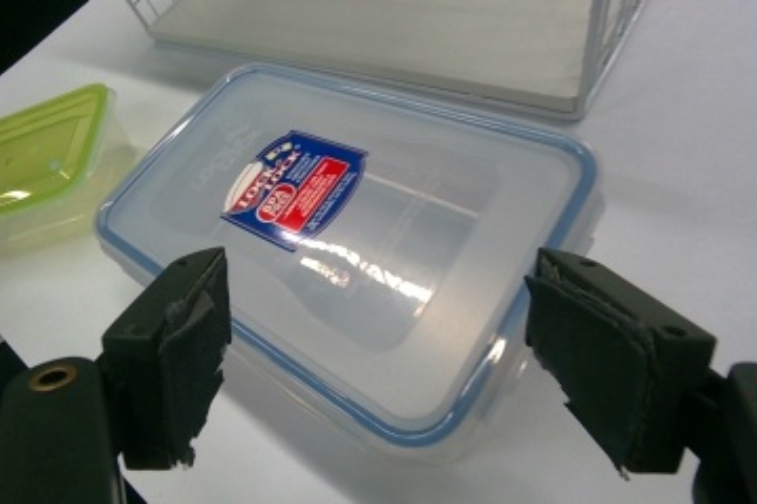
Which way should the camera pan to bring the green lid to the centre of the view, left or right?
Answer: Left.
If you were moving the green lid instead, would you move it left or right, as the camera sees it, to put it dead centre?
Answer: Right.
